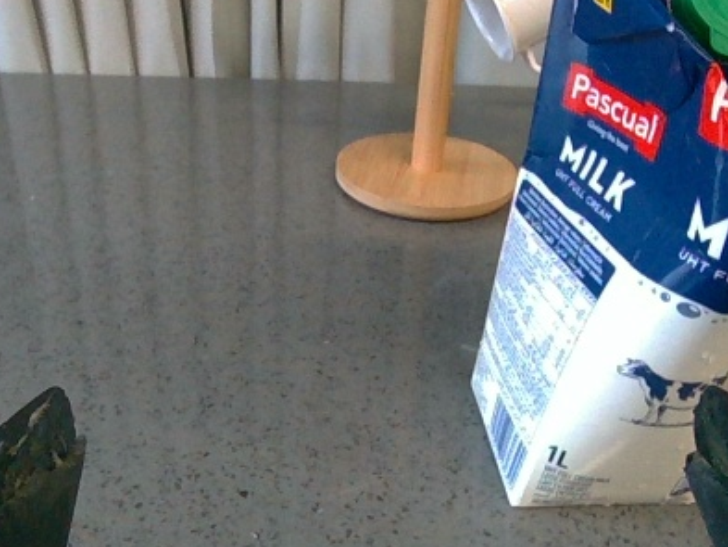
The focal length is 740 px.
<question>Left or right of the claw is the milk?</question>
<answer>right</answer>
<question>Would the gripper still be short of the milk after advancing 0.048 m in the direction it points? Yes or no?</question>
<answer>yes</answer>
